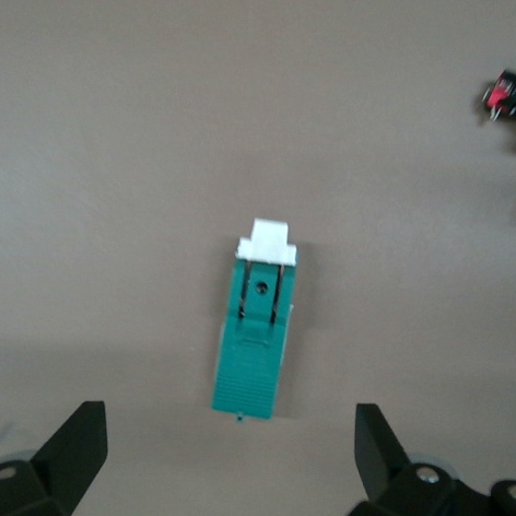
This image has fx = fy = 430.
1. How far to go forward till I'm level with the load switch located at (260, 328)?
13.1 centimetres
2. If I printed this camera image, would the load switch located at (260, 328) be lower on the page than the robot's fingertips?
no
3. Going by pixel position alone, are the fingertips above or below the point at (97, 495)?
above
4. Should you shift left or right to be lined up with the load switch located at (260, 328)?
right
